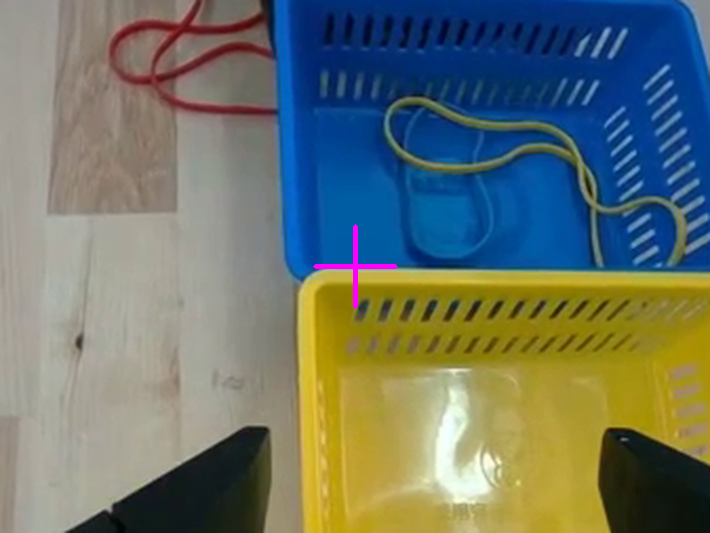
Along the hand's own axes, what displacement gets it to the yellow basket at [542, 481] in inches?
right by 2.0, then down by 3.0, then forward by 4.4
